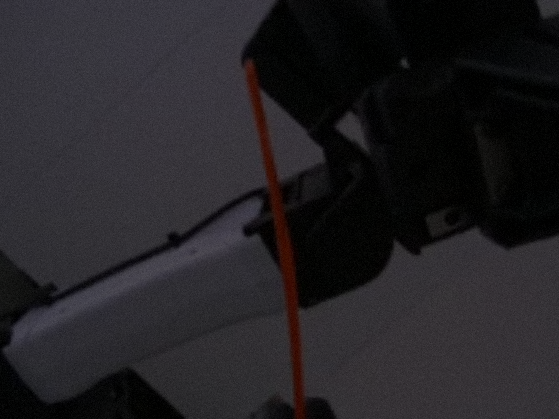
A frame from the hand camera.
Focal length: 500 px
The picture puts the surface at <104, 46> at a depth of 31 inches.
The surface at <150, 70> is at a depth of 31 inches.
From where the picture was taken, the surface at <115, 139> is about 32 inches away.
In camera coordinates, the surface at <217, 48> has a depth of 31 inches.
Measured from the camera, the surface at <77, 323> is 12 inches away.
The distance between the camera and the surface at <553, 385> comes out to 22 inches.
